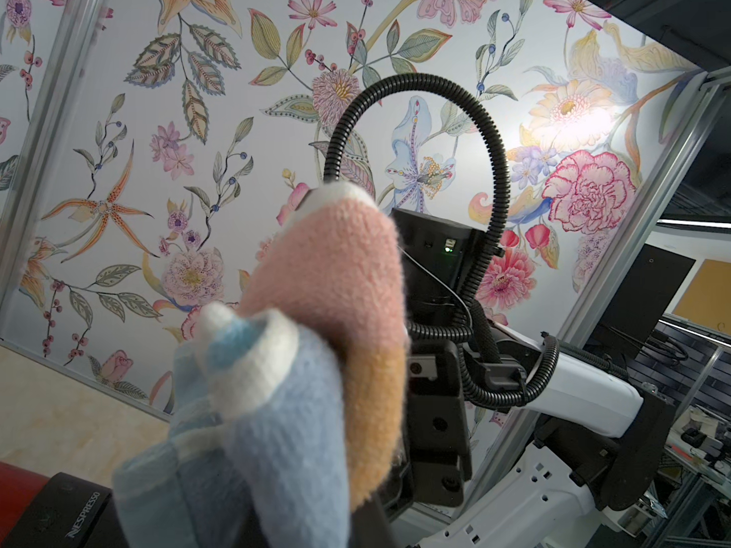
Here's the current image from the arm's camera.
camera-nearest of the surface at (398, 33) and the surface at (430, 373) - the surface at (430, 373)
the surface at (17, 148) depth value - 0.490 m
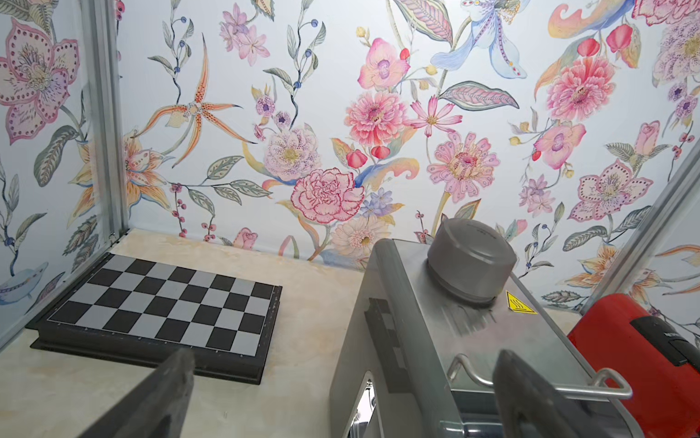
the surface at (317, 318) depth value - 0.600 m
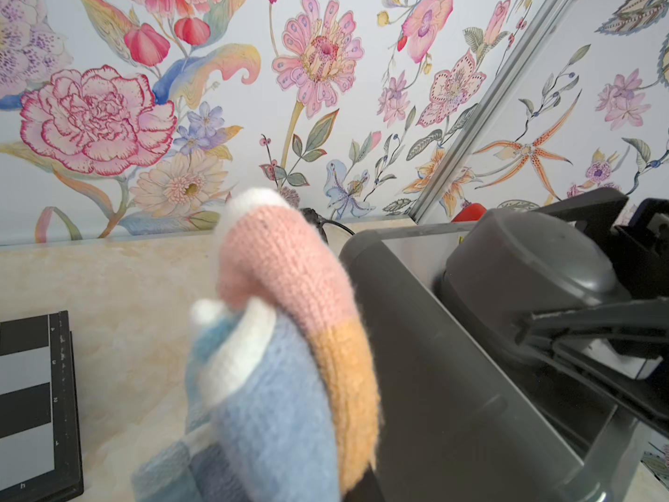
the surface at (525, 161) depth value - 0.744 m
